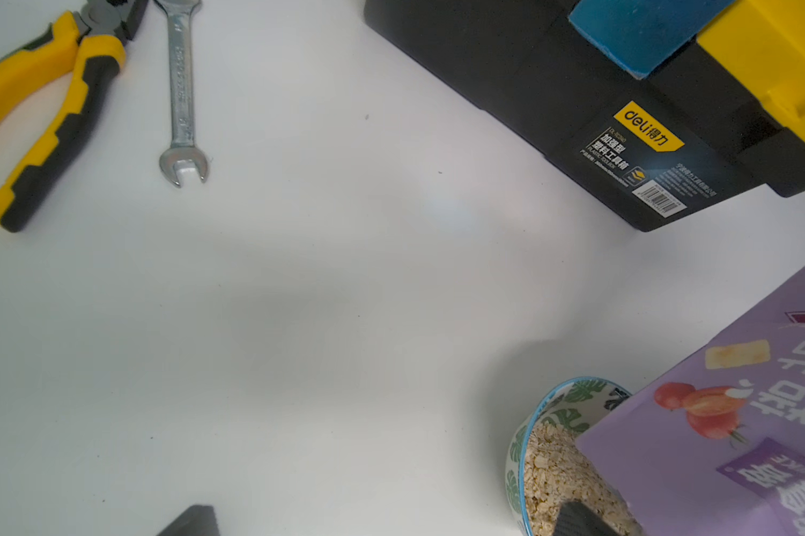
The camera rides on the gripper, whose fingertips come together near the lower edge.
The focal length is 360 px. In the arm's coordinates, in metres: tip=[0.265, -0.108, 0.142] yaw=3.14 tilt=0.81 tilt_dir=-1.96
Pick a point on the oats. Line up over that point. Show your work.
Oats: pixel (559, 484)
Going straight down, the gripper lands at: (304, 464)
Error right in the image ≈ 0.157 m
Error up in the image ≈ -0.015 m
Image right, in the arm's axes = (cos(yaw), sin(yaw)) = (cos(3.14), sin(3.14)) = (-1.000, 0.002)
Image up, in the arm's axes = (-sin(yaw), cos(yaw)) = (-0.002, -1.000)
Move = error right × image right + error up × image up = 0.157 × (-1.000, 0.002) + (-0.015) × (-0.002, -1.000) = (-0.157, 0.015) m
Target = tip + move = (0.265, -0.108) + (-0.157, 0.015) = (0.108, -0.093) m
Distance to move = √((-0.157)² + 0.015²) = 0.158 m
Lined up to begin with (within 0.02 m)? 0.158 ≥ 0.02, so no
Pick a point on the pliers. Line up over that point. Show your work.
Pliers: pixel (1, 96)
Going straight down, the gripper lands at: (304, 464)
Error right in the image ≈ -0.170 m
Error up in the image ≈ 0.181 m
Image right, in the arm's axes = (cos(yaw), sin(yaw)) = (cos(3.14), sin(3.14)) = (-1.000, 0.002)
Image up, in the arm's axes = (-sin(yaw), cos(yaw)) = (-0.002, -1.000)
Move = error right × image right + error up × image up = -0.170 × (-1.000, 0.002) + 0.181 × (-0.002, -1.000) = (0.170, -0.181) m
Target = tip + move = (0.265, -0.108) + (0.170, -0.181) = (0.435, -0.289) m
Distance to move = √(0.170² + (-0.181)²) = 0.248 m
Lined up to begin with (within 0.02 m)? 0.248 ≥ 0.02, so no
